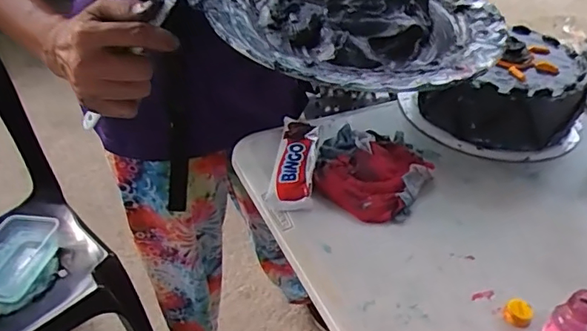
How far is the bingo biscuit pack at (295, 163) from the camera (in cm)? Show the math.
Opposite edges: (307, 122), (286, 210)
Actual size ≈ 10.7 cm
Apparent size = √((307 - 286)² + (210 - 122)²) = 90 px
Focal length ≈ 520 px
Distance from the camera = focal length · actual size / apparent size = 520 · 10.7 / 90 = 61.8 cm
